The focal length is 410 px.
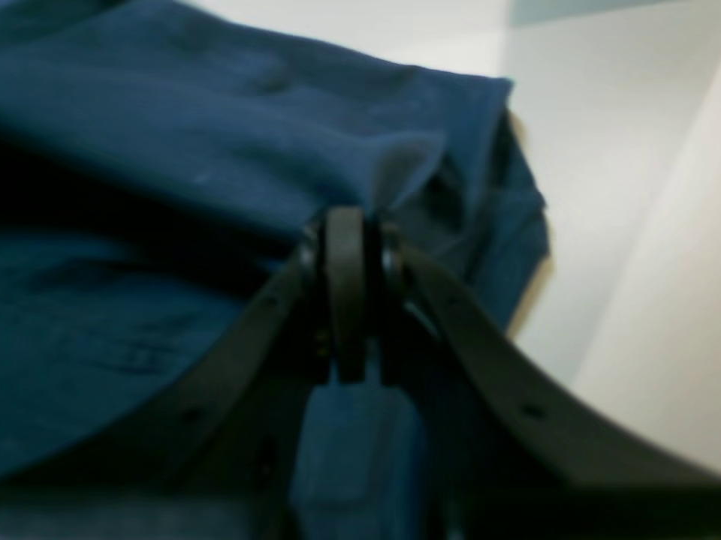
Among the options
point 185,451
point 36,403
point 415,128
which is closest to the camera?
point 185,451

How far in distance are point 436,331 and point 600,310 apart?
15.4 cm

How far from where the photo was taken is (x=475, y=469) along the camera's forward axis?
67mm

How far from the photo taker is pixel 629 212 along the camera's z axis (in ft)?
0.675

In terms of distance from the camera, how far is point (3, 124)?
136 mm

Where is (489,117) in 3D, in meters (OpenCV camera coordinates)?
(0.055, -0.065, 0.175)

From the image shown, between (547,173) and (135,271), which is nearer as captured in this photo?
(135,271)

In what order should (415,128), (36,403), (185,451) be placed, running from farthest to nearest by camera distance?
(415,128) > (36,403) > (185,451)

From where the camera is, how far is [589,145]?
20.6 centimetres

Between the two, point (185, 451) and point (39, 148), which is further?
point (39, 148)

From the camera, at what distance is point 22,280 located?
0.141 meters

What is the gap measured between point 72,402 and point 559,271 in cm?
20.2

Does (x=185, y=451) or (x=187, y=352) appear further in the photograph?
(x=187, y=352)

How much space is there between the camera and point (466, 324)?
3.00 inches

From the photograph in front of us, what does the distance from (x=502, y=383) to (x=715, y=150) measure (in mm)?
253

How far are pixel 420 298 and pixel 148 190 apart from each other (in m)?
0.107

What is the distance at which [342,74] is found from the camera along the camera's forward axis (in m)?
0.172

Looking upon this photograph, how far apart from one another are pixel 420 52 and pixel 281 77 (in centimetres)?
6.9

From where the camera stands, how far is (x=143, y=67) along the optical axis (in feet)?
0.515

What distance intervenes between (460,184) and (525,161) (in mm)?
35

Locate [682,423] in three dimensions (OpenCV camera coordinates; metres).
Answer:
(0.156, 0.075, 0.196)

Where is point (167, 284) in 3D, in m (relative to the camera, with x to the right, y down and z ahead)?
(-0.069, 0.005, 0.149)

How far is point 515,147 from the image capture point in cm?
17.9
